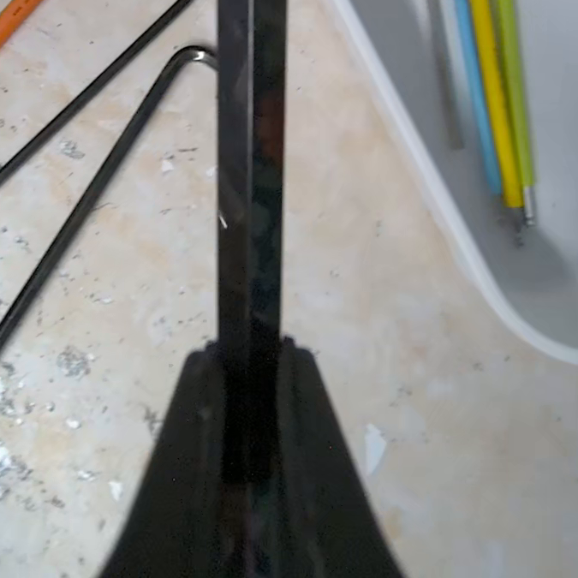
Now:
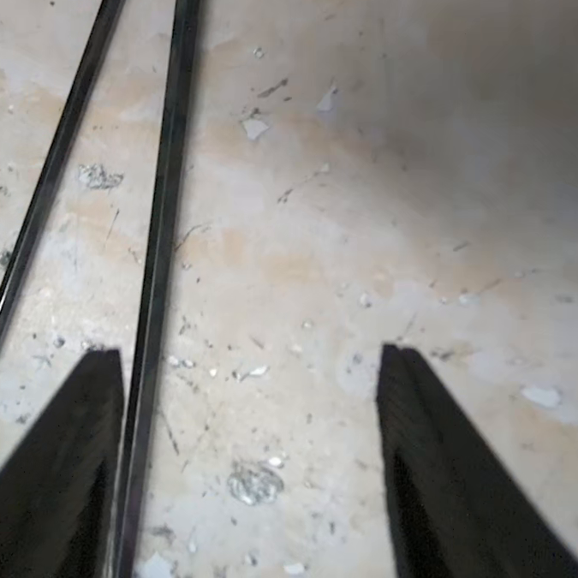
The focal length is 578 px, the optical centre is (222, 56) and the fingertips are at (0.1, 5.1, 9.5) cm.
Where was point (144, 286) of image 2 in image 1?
[66, 221]
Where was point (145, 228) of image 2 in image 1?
[82, 189]
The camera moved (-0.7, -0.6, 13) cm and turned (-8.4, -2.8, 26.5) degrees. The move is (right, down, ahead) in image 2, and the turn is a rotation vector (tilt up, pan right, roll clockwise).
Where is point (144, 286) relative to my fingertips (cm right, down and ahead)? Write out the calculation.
Match in image 1: (66, 221)
Lens distortion: small
Without the rotation = (66, 221) rotated by (8.4, 2.8, -26.5) degrees = (167, 177)
Parallax in y = 177 - 286 = -109 px
Pixels from centre = 177 - 56 = 121 px
Depth = (focal length · move down - pixels from centre · move ahead) / parallax = (578 · (-0.6) - 121 · 13) / (-109) = (-346.8 - 1573) / (-109) = -1919.8 / (-109) = 17.6 cm
Right of the camera ≈ -2.4 cm
Down from the camera ≈ 6.6 cm
From the fingertips = (right, down, depth) - fingertips = (-2.4, 6.6, 17.6) - (0.1, 5.1, 9.5) = (-2.5, 1.5, 8.1) cm
Between the fingers? no
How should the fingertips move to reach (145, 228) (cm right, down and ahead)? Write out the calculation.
Match in image 1: (82, 189)
Lens distortion: small
Without the rotation = (82, 189) rotated by (8.4, 2.8, -26.5) degrees = (166, 144)
Parallax in y = 144 - 228 = -84 px
Pixels from centre = 144 - 56 = 88 px
Depth = (focal length · move down - pixels from centre · move ahead) / parallax = (578 · (-0.6) - 88 · 13) / (-84) = (-346.8 - 1144) / (-84) = -1490.8 / (-84) = 17.7 cm
Right of the camera ≈ -2.4 cm
Down from the camera ≈ 4.9 cm
From the fingertips = (right, down, depth) - fingertips = (-2.4, 4.9, 17.7) - (0.1, 5.1, 9.5) = (-2.5, -0.2, 8.2) cm
Between the fingers? no
